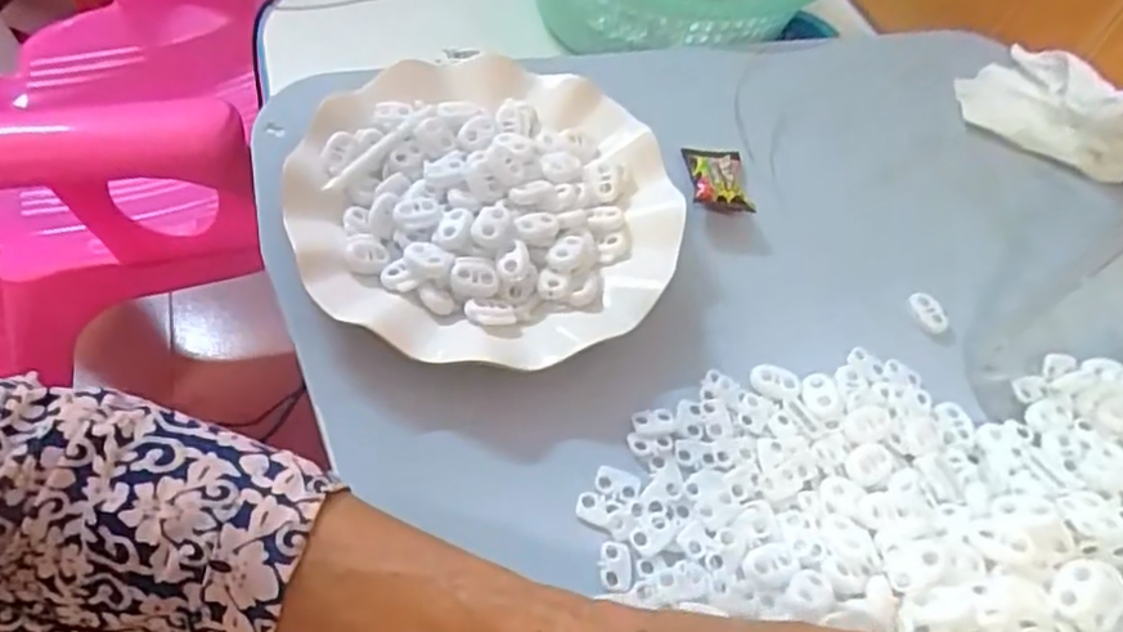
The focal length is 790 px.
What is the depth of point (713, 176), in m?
0.40
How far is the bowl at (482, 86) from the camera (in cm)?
38.2
